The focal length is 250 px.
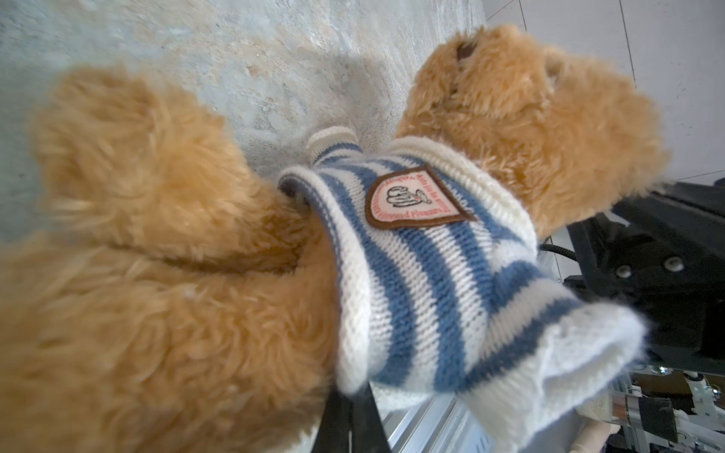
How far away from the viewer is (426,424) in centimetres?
22.6

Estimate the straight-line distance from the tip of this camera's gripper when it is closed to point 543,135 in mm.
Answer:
130

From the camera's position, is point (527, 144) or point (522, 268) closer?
point (522, 268)

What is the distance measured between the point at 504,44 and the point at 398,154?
0.232 feet

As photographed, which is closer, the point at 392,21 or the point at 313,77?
the point at 313,77

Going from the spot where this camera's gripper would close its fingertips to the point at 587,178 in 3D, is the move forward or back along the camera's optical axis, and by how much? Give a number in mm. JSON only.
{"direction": "forward", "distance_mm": 20}

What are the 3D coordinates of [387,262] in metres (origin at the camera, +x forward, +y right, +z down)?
(0.081, 0.012, 0.007)

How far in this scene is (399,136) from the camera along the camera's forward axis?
0.500 ft

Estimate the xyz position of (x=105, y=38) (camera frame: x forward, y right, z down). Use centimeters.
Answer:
(12.1, -11.7, -9.1)

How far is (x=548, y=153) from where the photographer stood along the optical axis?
0.11 metres

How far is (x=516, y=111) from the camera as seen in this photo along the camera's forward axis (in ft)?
0.38

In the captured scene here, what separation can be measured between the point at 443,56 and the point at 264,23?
126 millimetres

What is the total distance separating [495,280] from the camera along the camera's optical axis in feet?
0.27

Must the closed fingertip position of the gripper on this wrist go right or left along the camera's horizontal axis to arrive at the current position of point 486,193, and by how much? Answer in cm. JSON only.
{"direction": "right", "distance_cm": 5.3}

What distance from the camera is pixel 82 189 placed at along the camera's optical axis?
2.43 inches

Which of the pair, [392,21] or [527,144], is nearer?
[527,144]

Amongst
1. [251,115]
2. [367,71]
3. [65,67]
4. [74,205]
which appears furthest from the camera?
[367,71]

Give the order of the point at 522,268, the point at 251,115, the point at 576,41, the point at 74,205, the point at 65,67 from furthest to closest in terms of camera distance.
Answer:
the point at 576,41 → the point at 251,115 → the point at 65,67 → the point at 522,268 → the point at 74,205

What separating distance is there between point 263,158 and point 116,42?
0.266 ft

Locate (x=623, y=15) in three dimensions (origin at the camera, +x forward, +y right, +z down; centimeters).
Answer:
(42.3, 45.6, -35.0)

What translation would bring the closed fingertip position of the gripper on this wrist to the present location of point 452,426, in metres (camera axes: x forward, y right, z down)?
(0.157, 0.103, 0.121)

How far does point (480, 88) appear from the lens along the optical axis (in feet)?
0.39

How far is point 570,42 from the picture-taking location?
1.544ft

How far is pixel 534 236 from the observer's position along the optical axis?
0.10 meters

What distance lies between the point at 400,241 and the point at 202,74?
151mm

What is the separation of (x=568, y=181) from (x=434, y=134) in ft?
0.21
